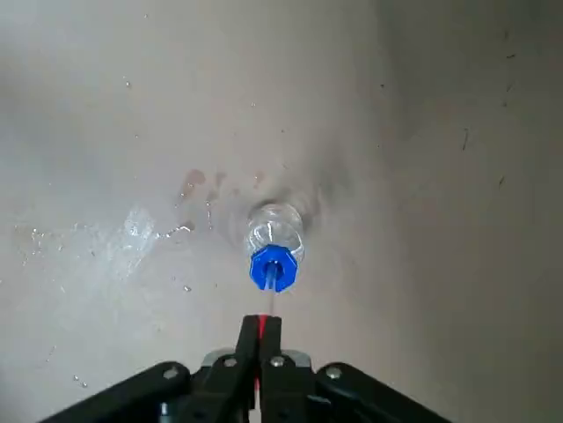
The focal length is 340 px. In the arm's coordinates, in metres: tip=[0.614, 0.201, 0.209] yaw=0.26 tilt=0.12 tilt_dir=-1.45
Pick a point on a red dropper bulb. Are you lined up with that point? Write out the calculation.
Red dropper bulb: pixel (261, 324)
Going straight down, the gripper lands at: (273, 257)
Gap right in the image ≈ 0.000 m
Gap up in the image ≈ 0.012 m (as if seen from straight overhead; perspective puts the point's pixel below the landing spot)
Image right, in the arm's axes = (cos(yaw), sin(yaw)) = (cos(0.26), sin(0.26)) = (0.966, 0.257)
Image up, in the arm's axes = (-sin(yaw), cos(yaw)) = (-0.257, 0.966)
Move = gap right * image right + gap up * image up = 0.000 * (0.966, 0.257) + 0.012 * (-0.257, 0.966) = (-0.003, 0.012) m
Target = tip + move = (0.614, 0.201) + (-0.003, 0.012) = (0.611, 0.213) m
Length of the move = sqrt((-0.003)^2 + 0.012^2) = 0.012 m
Lined up (within 0.02 m)? 0.012 < 0.02, so yes
